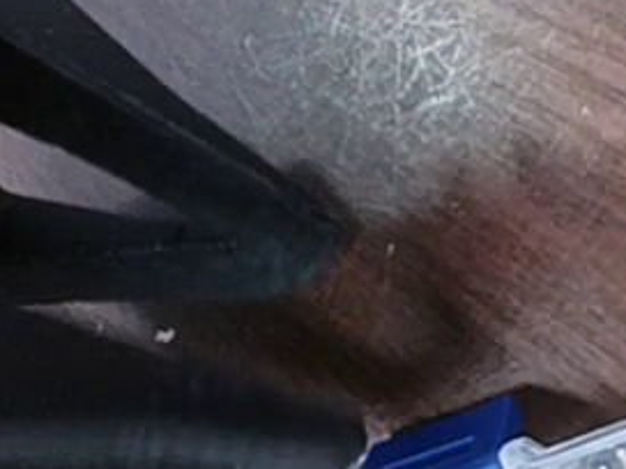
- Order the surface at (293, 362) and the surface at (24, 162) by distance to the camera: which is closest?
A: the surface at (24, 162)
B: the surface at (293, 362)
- B
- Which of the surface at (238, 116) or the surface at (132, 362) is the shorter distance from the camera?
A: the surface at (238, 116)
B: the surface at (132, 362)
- B
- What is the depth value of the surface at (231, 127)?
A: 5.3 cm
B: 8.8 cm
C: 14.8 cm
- C
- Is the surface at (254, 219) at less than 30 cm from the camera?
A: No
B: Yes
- B
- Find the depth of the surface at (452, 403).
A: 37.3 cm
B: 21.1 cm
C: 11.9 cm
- C
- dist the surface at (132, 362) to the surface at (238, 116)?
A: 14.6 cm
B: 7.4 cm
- B
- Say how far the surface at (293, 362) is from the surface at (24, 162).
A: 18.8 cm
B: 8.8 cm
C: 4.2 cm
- B
